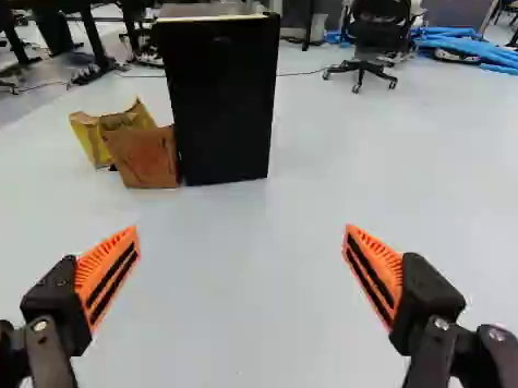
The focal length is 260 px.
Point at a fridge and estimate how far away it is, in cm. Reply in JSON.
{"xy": [223, 106], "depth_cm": 111.3}
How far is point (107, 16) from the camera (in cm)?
480.2
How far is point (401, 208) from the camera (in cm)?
124.0
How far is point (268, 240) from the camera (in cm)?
110.8
